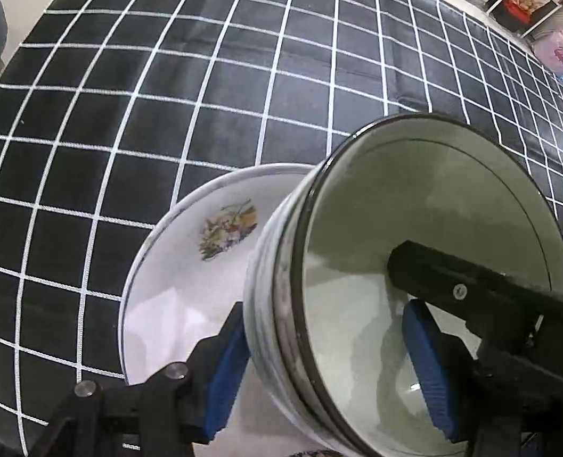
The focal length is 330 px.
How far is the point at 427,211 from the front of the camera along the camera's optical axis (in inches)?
4.36

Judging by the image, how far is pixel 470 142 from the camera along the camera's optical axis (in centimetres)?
9.3

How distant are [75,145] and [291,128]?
14.0cm

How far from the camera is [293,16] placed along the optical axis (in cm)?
23.6

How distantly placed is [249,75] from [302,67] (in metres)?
0.042

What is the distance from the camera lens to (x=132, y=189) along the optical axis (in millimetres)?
171

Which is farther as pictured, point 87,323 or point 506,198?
point 87,323

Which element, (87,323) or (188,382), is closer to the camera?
(188,382)

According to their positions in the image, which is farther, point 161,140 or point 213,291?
point 161,140

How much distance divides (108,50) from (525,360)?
278 mm

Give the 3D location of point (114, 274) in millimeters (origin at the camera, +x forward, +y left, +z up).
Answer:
(157, 90, -25)

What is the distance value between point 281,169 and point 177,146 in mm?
71

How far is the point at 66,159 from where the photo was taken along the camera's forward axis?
0.540ft

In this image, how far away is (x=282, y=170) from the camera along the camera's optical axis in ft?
0.513

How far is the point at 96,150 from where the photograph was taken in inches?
6.72

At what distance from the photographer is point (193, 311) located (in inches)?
5.73

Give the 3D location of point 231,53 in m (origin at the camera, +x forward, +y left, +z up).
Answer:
(0.210, 0.039, 0.125)

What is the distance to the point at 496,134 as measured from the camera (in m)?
0.263

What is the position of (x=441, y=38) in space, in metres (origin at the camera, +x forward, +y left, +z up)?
(0.285, -0.171, 0.213)

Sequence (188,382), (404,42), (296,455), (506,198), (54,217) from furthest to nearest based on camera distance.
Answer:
1. (404,42)
2. (54,217)
3. (296,455)
4. (506,198)
5. (188,382)

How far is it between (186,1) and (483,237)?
0.273 metres

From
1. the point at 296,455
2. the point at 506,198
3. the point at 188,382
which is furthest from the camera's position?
the point at 296,455

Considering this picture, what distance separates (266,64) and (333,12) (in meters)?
0.104
